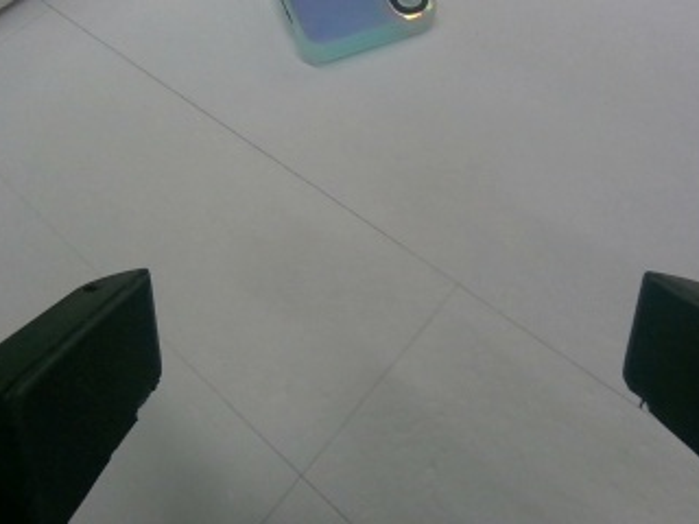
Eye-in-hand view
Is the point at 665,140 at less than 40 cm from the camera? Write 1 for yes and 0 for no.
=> 1
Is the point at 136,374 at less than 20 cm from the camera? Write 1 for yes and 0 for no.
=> 1
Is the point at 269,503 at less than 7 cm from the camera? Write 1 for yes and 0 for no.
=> 0
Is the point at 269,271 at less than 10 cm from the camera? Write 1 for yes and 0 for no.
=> 0
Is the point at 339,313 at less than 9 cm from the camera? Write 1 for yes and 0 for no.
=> 0
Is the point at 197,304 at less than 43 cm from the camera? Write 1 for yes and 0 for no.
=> 1
